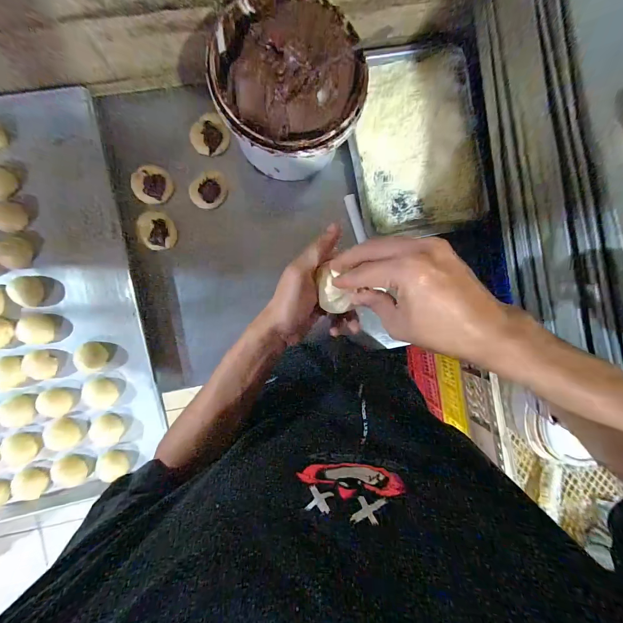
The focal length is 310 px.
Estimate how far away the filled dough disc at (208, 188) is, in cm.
58.0
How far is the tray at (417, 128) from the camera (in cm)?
59.5
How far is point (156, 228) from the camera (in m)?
0.573
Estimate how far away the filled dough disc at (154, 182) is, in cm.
57.4
